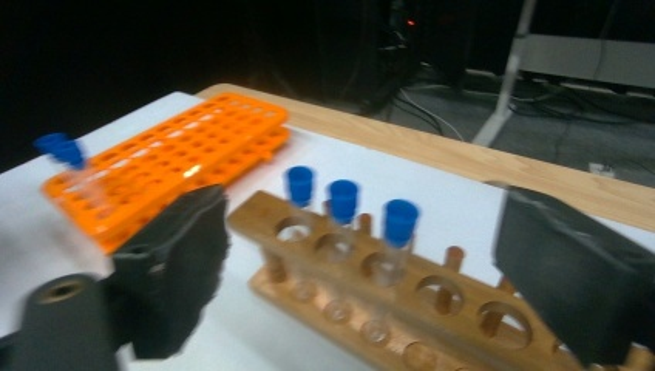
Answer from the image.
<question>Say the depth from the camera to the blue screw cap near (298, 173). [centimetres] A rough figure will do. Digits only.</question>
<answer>18</answer>
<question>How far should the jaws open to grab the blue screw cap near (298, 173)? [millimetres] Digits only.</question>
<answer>13</answer>
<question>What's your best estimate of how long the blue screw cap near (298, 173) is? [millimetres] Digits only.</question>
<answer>22</answer>
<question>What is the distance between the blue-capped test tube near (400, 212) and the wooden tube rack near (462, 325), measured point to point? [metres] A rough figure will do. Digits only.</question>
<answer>0.06</answer>
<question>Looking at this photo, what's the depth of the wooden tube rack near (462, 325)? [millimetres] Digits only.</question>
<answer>149</answer>
